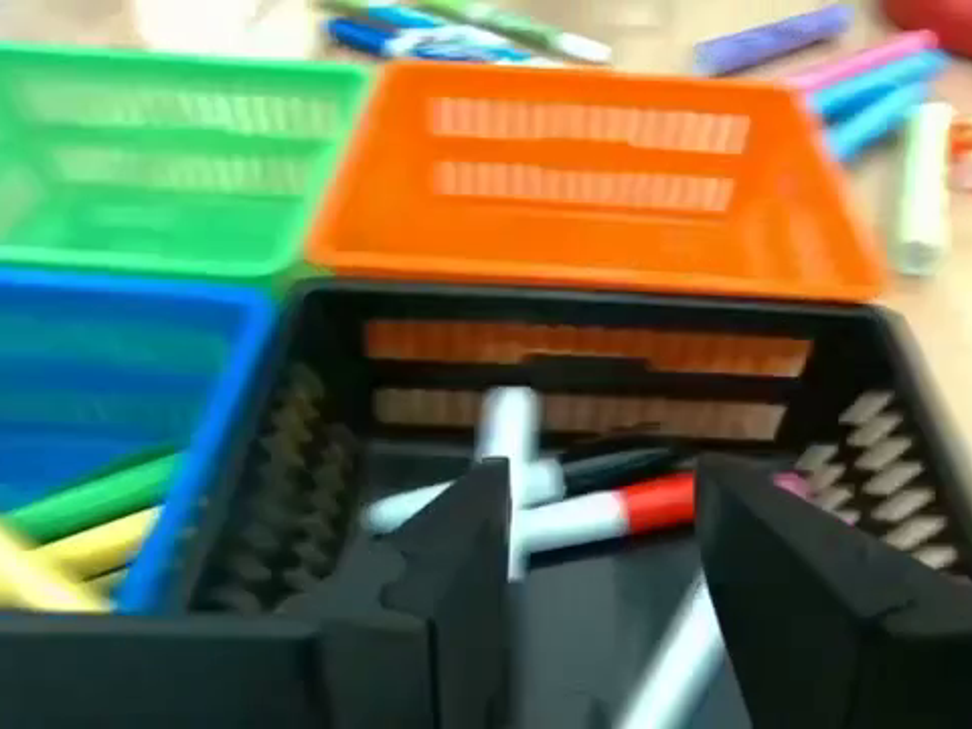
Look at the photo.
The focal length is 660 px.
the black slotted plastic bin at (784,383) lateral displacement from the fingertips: 0.06m right
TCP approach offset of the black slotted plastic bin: 0.07m
